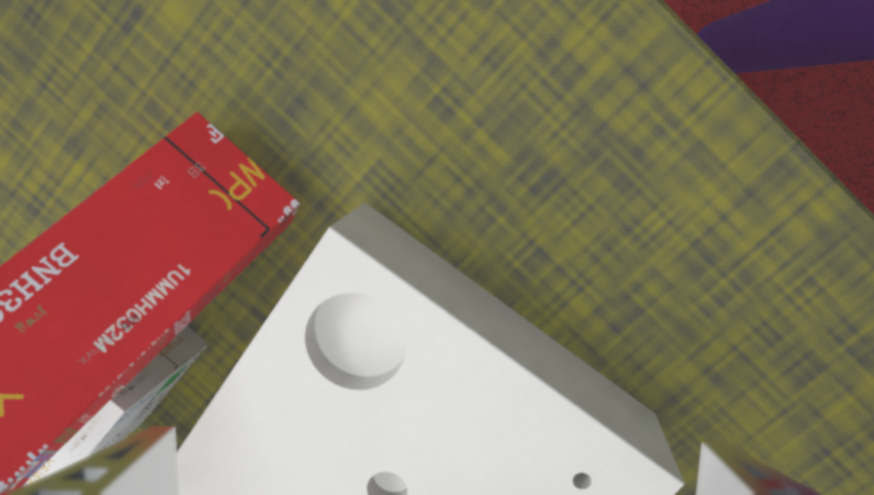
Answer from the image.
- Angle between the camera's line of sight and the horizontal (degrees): 75 degrees
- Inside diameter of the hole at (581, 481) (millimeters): 7 mm
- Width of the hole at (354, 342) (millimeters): 35 mm
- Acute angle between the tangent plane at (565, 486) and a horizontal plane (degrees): 0 degrees
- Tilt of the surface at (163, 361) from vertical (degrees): 0 degrees
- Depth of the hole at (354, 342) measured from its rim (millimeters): 11 mm
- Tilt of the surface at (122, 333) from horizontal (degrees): 42 degrees
